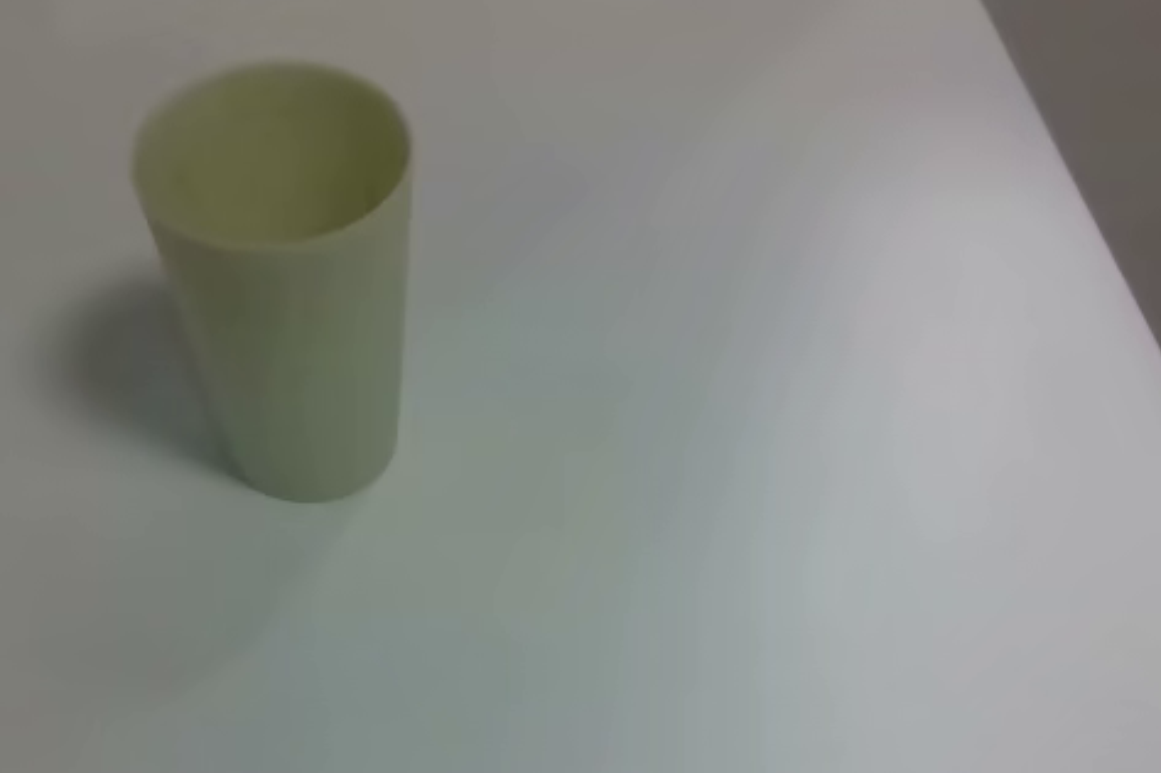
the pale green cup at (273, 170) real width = 6 cm
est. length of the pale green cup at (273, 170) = 12 cm
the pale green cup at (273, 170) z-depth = 41 cm
